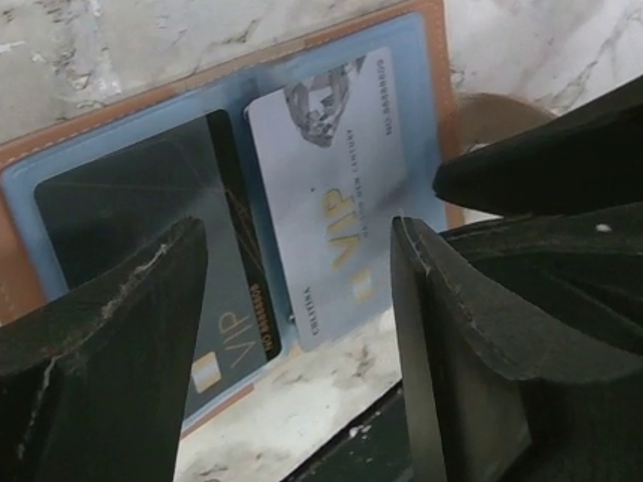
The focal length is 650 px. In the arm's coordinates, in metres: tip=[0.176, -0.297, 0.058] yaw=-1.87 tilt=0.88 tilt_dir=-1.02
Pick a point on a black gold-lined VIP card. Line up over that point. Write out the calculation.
Black gold-lined VIP card: pixel (169, 178)
Going straight down, the gripper lands at: (217, 191)
Error right in the picture ≈ -0.013 m
Error up in the picture ≈ 0.006 m
Picture right, in the arm's axes = (cos(yaw), sin(yaw)) = (cos(-1.87), sin(-1.87)) = (-0.295, -0.956)
Picture up, in the arm's axes = (-sin(yaw), cos(yaw)) = (0.956, -0.295)
Move = error right × picture right + error up × picture up = -0.013 × (-0.295, -0.956) + 0.006 × (0.956, -0.295) = (0.010, 0.011) m
Target = tip + move = (0.176, -0.297) + (0.010, 0.011) = (0.186, -0.286) m
Distance to move = √(0.010² + 0.011²) = 0.015 m
Already lined up (within 0.02 m)? 0.015 < 0.02, so yes
